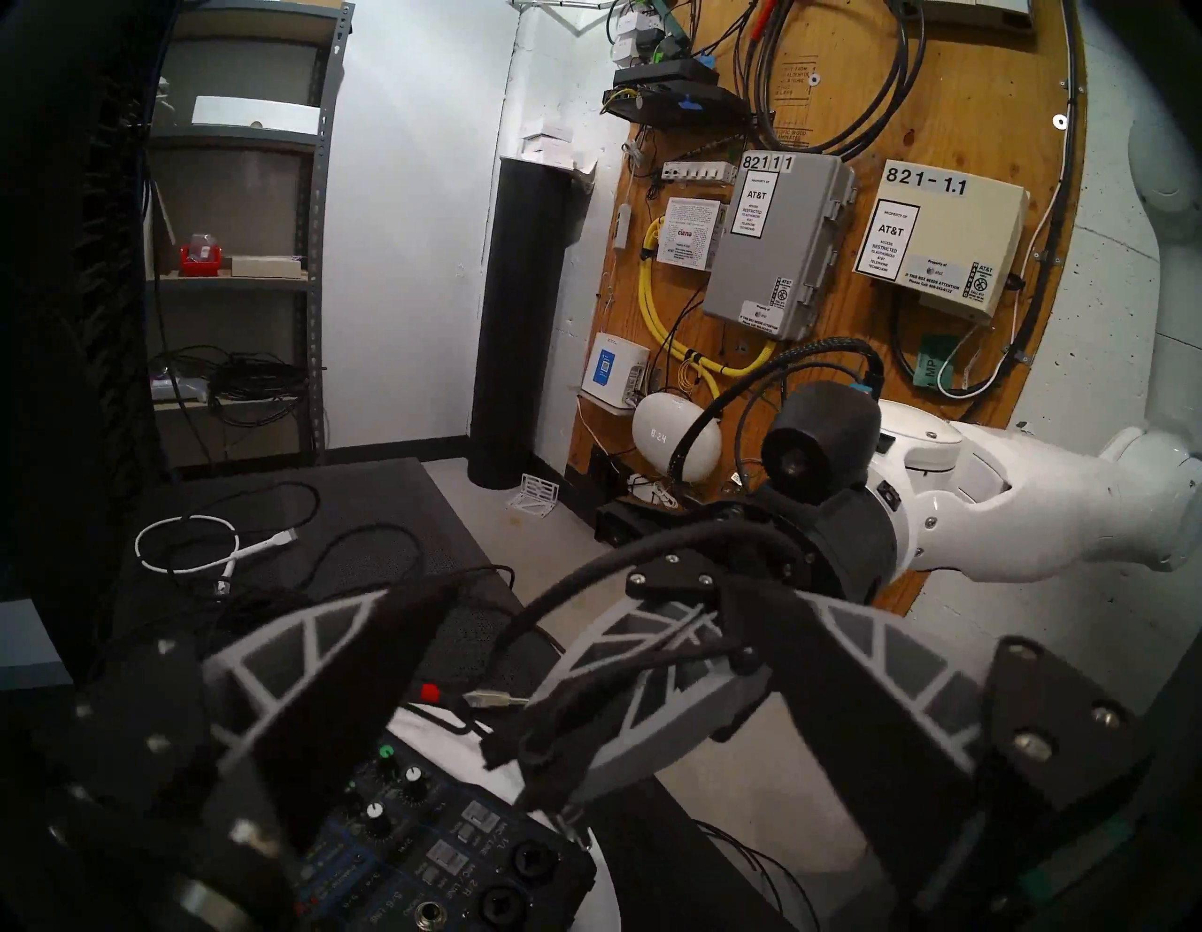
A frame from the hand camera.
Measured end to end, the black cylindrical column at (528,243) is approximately 1.18 m.
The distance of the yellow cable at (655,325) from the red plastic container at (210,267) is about 1.20 m.
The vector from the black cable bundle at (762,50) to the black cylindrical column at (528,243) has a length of 0.89 m.
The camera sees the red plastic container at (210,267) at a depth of 0.99 m.
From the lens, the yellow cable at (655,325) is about 1.31 m away.
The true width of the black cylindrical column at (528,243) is 0.26 m.
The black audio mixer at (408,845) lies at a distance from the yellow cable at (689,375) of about 1.20 m.
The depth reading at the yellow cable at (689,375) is 1.25 m.
